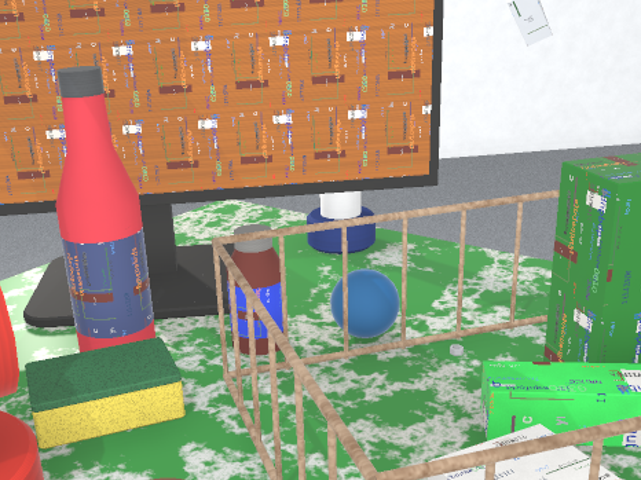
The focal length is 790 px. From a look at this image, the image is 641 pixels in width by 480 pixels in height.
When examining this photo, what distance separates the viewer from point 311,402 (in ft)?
1.834

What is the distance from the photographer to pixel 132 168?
2.394ft

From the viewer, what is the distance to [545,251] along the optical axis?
9.195ft

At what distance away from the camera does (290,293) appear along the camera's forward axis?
0.745 m

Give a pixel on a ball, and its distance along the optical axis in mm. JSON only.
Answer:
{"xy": [366, 303], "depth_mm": 622}

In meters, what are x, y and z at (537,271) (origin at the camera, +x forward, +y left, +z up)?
(0.780, -0.209, -0.031)

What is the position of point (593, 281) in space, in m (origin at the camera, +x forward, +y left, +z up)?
(0.527, -0.177, -0.027)

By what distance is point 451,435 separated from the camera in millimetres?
517

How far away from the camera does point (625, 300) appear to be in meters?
0.522

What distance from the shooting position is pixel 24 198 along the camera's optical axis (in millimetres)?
726

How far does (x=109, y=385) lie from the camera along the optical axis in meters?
0.517
